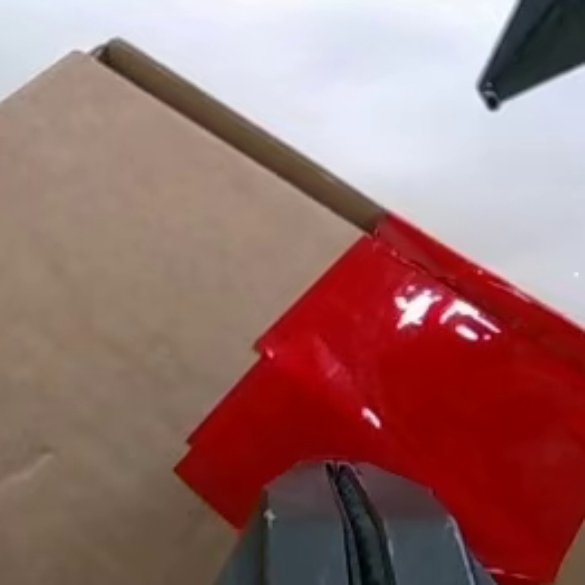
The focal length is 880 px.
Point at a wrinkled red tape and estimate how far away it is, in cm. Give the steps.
Location: (414, 365)
Edge pixels: (262, 340), (578, 524)
Span in pixels = √((578 - 262)² + (524 - 340)²) = 366 px
Real span ≈ 4.8 cm
Depth = focal length × real span / span in pixels = 880 × 4.8 / 366 = 11.5 cm
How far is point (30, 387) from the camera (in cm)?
10.8
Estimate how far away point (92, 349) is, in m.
0.11
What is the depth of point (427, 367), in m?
0.12
